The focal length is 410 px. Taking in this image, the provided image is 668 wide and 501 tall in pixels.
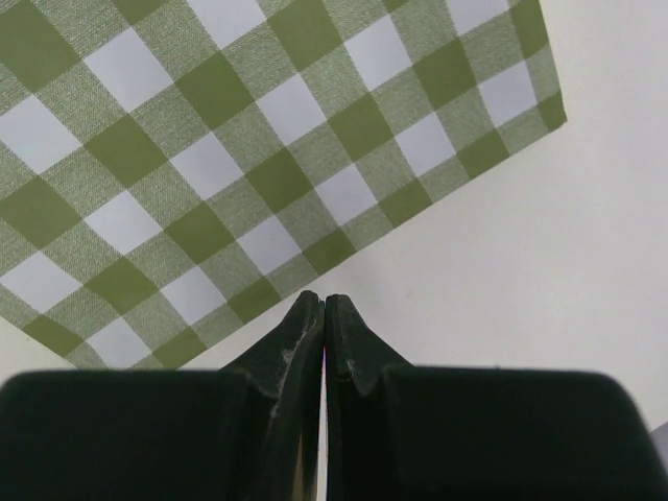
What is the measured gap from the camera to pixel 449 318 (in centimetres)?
28.3

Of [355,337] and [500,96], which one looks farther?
[500,96]

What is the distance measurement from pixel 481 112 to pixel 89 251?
21.0 centimetres

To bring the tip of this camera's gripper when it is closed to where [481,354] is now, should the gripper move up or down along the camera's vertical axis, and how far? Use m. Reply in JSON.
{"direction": "down", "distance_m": 0.060}

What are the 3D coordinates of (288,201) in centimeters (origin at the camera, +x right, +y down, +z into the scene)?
(-2.1, -2.5, 21.1)

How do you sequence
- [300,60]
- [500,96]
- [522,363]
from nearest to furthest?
[300,60]
[500,96]
[522,363]

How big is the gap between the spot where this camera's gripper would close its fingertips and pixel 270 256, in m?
0.081

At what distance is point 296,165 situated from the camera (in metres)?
0.203

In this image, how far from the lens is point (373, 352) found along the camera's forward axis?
0.087 m

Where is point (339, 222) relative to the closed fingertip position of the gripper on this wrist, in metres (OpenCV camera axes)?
(0.008, -0.033, 0.073)

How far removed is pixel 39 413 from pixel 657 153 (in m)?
0.340

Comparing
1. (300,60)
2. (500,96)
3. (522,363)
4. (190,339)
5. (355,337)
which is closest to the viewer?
(355,337)

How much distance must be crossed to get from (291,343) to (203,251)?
0.441 ft

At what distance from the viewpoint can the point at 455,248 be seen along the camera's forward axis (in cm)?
25.4

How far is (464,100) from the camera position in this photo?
208 millimetres

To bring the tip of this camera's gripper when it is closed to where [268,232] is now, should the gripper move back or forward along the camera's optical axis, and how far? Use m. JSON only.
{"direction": "forward", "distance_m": 0.067}

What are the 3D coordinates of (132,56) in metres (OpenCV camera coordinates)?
(-0.080, -0.079, 0.165)

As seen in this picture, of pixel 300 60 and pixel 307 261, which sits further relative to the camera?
pixel 307 261

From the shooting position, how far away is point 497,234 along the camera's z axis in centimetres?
25.8

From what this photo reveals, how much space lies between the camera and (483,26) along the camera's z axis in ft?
0.633

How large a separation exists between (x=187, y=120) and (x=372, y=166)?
91 millimetres

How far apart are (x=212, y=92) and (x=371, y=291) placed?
141mm

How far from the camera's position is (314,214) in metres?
0.217

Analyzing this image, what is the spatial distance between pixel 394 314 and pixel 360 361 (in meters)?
0.189

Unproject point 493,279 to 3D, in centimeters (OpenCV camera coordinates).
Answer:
(11.1, 1.9, 27.6)

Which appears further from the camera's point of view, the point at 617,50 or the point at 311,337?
the point at 617,50

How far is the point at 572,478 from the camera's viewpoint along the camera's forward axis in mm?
29
